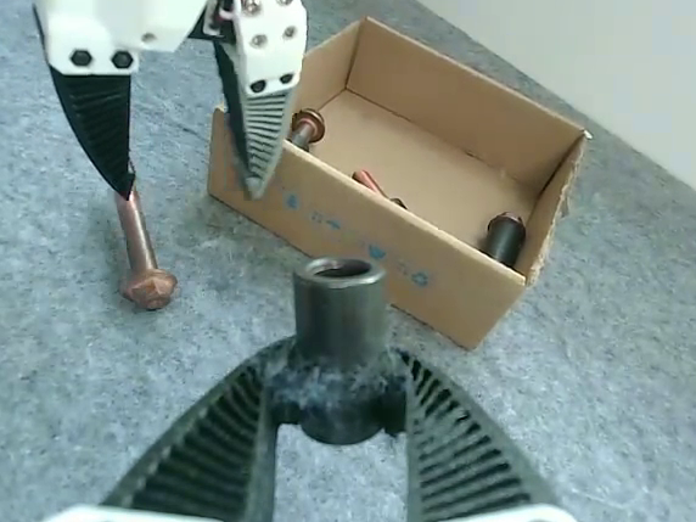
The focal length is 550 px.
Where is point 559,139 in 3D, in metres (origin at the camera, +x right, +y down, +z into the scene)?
(0.126, -0.073, 0.321)

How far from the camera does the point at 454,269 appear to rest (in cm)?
22.5

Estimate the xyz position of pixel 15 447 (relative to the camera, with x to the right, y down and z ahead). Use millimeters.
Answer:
(-107, 60, 183)

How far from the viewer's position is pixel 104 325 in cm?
21.9

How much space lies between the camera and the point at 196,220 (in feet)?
0.871

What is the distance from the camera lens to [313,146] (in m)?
0.322

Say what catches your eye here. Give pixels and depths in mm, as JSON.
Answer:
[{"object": "dark sleeve", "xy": [338, 310], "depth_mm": 103}, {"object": "box", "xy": [385, 251], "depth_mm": 236}, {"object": "bolt", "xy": [142, 256], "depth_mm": 226}]

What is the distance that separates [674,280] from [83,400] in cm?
32.4

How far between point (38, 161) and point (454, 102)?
0.230 m

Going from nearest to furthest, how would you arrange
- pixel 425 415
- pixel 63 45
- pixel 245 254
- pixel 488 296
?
pixel 425 415
pixel 63 45
pixel 488 296
pixel 245 254

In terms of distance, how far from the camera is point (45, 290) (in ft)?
0.730

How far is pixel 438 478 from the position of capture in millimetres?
86

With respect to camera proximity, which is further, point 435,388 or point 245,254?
point 245,254

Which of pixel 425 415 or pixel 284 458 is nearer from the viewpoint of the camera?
pixel 425 415

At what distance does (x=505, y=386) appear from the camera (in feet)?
0.810

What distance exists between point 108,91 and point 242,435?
0.377ft

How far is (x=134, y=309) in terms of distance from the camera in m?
0.226

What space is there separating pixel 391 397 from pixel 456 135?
0.894ft
